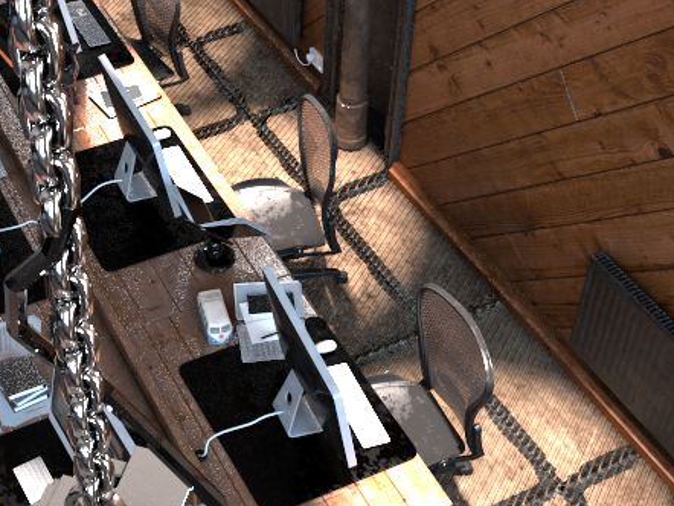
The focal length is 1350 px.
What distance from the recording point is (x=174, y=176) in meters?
6.48

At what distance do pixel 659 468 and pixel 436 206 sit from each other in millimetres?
1894

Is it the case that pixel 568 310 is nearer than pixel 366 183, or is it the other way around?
pixel 568 310

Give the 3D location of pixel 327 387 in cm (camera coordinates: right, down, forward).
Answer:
(-4, 49, 491)

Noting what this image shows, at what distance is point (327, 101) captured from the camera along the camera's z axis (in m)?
8.16

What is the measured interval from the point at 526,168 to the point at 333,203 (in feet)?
4.43

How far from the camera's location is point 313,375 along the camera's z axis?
5010 mm

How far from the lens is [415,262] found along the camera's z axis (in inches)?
285

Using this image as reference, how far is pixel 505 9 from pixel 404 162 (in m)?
1.52

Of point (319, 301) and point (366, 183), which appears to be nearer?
point (319, 301)

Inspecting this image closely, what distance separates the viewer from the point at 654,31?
17.8 ft

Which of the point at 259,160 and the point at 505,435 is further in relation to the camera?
the point at 259,160

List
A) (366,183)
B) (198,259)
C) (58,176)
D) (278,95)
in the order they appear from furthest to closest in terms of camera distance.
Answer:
1. (278,95)
2. (366,183)
3. (198,259)
4. (58,176)

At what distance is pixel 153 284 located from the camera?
6.00 meters

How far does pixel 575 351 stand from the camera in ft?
21.4

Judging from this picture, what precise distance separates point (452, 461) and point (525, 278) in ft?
4.63

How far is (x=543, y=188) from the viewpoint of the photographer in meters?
6.47

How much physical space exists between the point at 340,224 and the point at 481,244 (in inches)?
30.6

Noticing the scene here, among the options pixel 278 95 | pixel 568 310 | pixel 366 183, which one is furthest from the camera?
pixel 278 95

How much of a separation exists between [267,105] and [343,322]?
1794mm

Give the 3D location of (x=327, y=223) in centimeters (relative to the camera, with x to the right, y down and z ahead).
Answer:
(-5, -14, 649)

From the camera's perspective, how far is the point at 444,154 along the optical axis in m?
7.18

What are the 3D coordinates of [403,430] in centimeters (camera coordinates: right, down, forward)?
(26, 71, 547)
